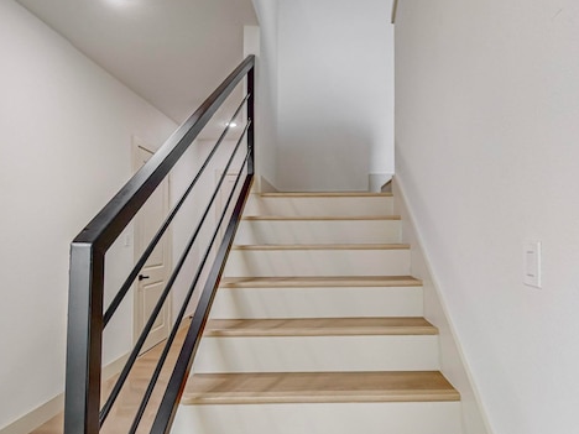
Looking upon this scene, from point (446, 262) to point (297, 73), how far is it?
10.5 ft

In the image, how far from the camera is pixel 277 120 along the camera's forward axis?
4.26 m

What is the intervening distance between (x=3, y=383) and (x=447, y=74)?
2548 mm

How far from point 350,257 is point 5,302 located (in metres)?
1.81

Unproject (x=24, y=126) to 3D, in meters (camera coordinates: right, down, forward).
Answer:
(-1.46, -0.50, 2.48)

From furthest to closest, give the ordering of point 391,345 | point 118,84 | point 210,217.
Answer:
point 210,217, point 118,84, point 391,345

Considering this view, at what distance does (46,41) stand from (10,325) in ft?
5.43

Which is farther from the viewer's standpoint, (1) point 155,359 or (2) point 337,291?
(1) point 155,359

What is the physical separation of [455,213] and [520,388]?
64cm

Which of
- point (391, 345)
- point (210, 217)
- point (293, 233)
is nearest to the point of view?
point (391, 345)

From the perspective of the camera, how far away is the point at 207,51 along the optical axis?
10.2 ft

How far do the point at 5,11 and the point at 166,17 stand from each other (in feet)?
2.63

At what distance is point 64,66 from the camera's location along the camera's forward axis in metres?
2.86

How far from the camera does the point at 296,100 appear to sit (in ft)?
14.3

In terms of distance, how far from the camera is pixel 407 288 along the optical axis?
1909 mm

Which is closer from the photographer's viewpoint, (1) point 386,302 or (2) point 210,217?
(1) point 386,302

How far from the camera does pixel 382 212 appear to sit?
2.76 meters

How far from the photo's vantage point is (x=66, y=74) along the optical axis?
2.88m

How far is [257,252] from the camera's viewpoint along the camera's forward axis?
2.21m

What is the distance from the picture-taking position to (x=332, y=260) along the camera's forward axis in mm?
2210

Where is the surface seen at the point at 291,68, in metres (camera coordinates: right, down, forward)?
(0.02, -1.46, 4.35)

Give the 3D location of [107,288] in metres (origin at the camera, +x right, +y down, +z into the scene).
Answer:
(-1.42, 0.56, 3.43)

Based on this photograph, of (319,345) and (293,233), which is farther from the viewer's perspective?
(293,233)
